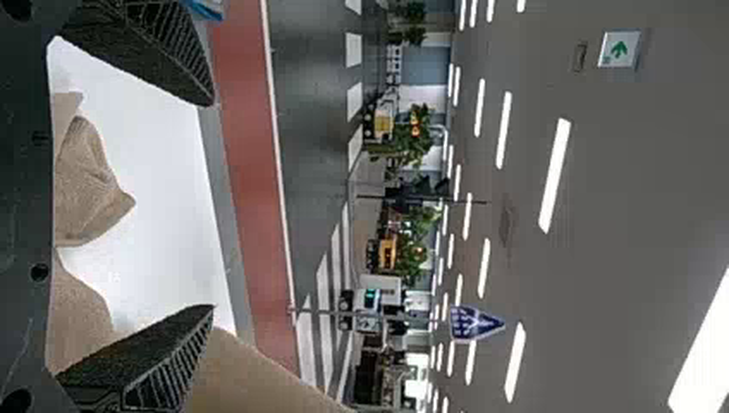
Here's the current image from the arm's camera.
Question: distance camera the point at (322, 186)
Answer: 4.91 m

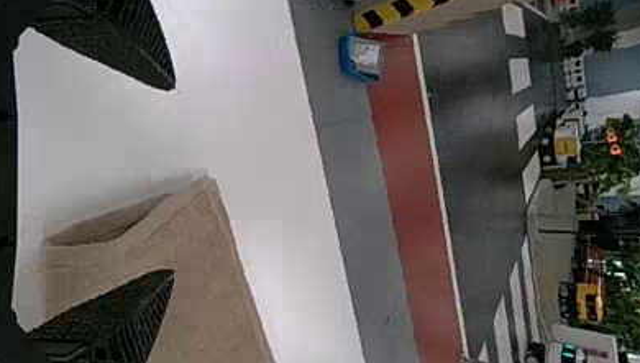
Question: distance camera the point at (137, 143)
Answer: 0.30 m

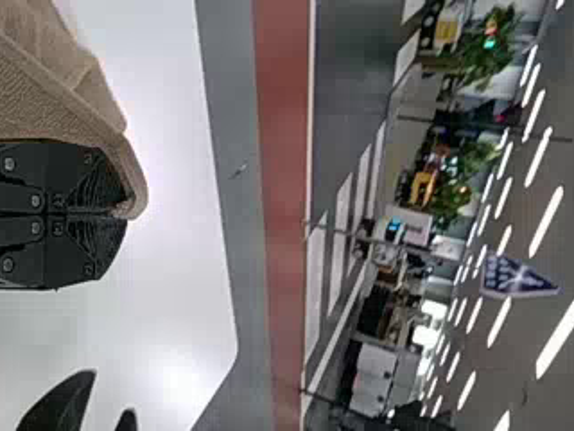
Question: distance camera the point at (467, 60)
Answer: 7.93 m

